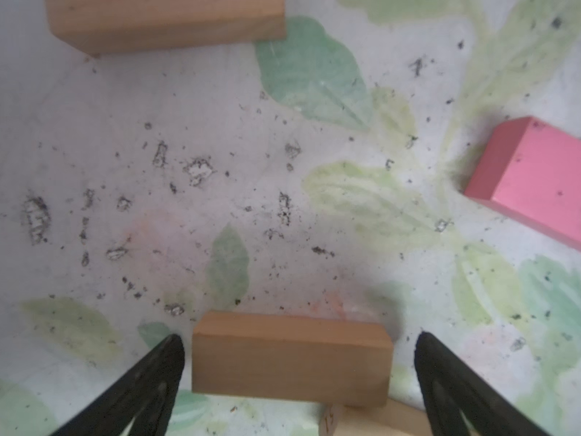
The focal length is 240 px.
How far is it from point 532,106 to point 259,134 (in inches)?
4.15

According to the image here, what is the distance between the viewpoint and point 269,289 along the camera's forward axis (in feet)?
0.344

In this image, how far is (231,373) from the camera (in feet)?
0.316

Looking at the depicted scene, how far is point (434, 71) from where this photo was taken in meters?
0.088

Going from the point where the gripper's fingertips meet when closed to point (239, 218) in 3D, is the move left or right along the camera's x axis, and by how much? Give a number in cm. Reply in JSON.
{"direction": "left", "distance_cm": 2.4}

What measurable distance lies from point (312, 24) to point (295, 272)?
0.089 m

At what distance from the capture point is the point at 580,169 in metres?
0.078

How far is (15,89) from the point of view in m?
0.097

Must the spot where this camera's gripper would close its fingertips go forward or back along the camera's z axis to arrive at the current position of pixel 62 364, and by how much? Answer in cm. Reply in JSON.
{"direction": "forward", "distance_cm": 1.9}

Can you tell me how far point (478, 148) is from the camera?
3.62 inches

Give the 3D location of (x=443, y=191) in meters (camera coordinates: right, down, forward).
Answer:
(0.061, -0.010, 0.095)

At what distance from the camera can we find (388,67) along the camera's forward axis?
0.089 metres

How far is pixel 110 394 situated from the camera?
70 millimetres

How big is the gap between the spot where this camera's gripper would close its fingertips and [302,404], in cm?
3.6

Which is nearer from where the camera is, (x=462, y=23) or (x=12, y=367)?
(x=462, y=23)

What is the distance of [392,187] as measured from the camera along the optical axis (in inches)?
3.77

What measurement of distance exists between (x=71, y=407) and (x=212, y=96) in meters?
0.144

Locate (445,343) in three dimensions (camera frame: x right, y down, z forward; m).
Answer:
(0.068, 0.051, 0.105)

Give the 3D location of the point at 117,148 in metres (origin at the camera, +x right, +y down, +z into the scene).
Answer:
(-0.068, -0.026, 0.099)

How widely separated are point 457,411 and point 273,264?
78 millimetres

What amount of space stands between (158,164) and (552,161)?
14.1 centimetres

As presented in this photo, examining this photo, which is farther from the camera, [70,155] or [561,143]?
[70,155]

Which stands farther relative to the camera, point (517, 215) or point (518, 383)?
point (518, 383)

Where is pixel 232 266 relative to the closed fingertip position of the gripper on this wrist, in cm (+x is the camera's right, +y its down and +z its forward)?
(-2.7, -2.9, 0.8)

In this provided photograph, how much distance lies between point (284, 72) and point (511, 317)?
133 mm
